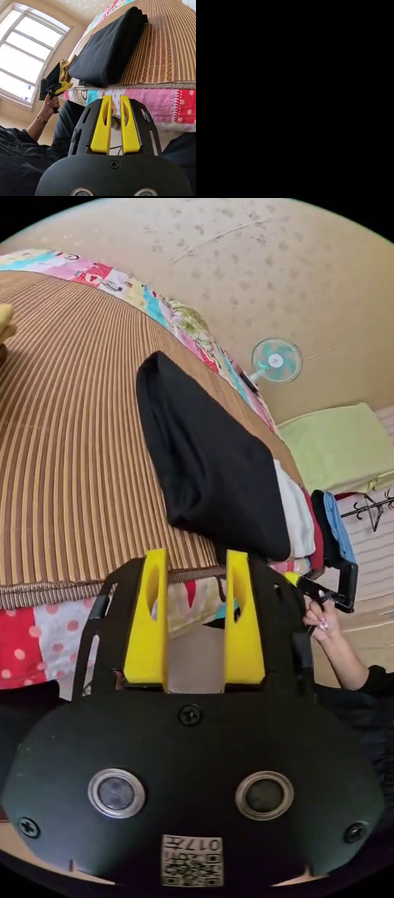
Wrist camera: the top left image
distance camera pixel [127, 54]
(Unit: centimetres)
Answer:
It's about 17.7 centimeters away.
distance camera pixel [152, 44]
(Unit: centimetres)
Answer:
It's about 14.8 centimeters away.
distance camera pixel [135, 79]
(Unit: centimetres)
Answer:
It's about 16.2 centimeters away.
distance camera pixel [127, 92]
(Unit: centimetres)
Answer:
It's about 17.0 centimeters away.
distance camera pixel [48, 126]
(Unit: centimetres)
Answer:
It's about 144.5 centimeters away.
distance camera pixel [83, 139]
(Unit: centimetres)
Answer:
It's about 6.8 centimeters away.
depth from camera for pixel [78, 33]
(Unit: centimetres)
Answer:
Roughly 153.0 centimeters from the viewpoint.
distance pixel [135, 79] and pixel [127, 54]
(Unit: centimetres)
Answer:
Looks like 6.4 centimeters.
